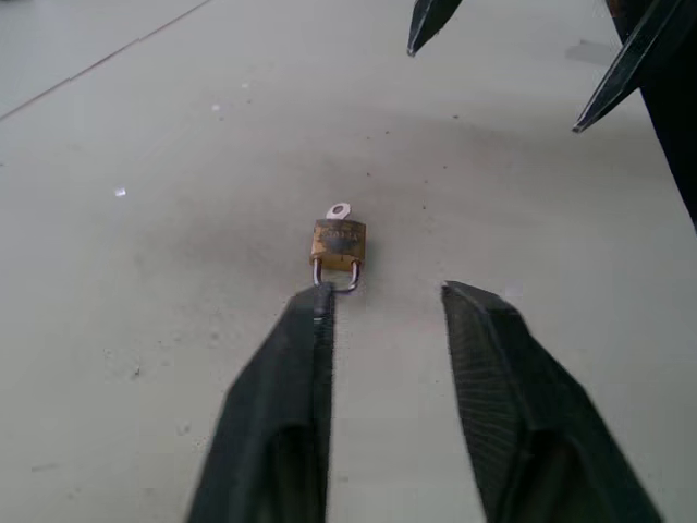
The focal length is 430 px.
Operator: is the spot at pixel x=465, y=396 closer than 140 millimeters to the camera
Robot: yes
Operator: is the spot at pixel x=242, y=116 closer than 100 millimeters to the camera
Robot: no
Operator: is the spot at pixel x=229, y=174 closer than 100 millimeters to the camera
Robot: no
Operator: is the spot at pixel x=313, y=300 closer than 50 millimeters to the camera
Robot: no
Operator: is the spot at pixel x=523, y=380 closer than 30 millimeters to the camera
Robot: no
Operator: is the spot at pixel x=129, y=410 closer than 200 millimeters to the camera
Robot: yes
